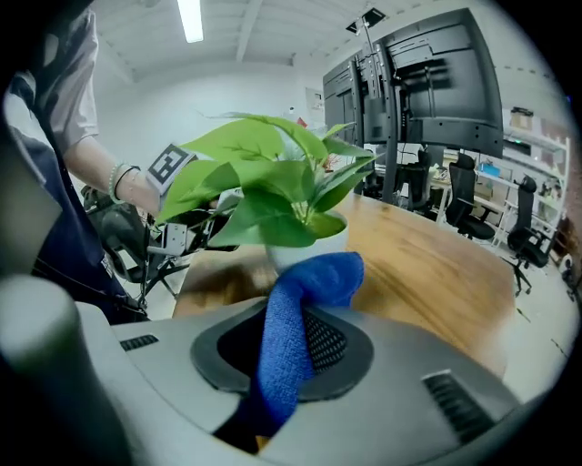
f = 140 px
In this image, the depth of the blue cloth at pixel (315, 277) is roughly 10.7 centimeters.
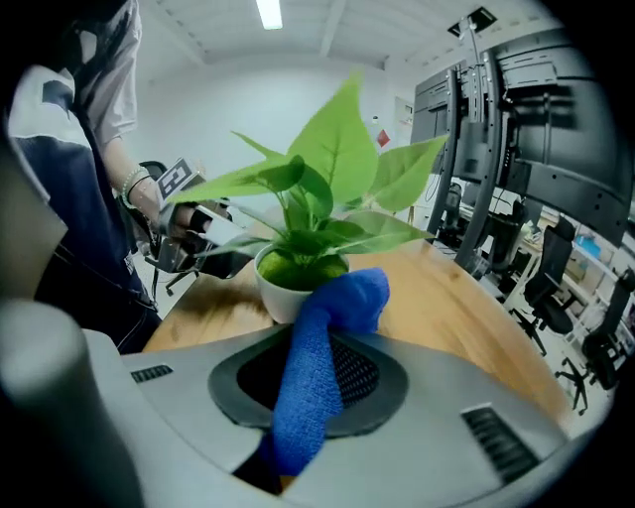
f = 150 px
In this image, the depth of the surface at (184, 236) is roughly 16.5 centimeters.
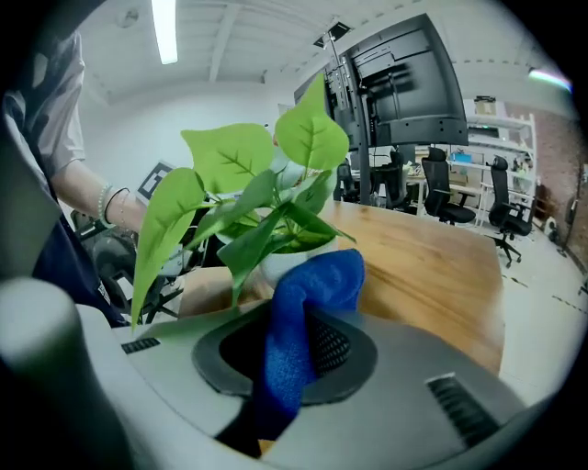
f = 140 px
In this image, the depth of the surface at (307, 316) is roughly 8.8 centimeters.
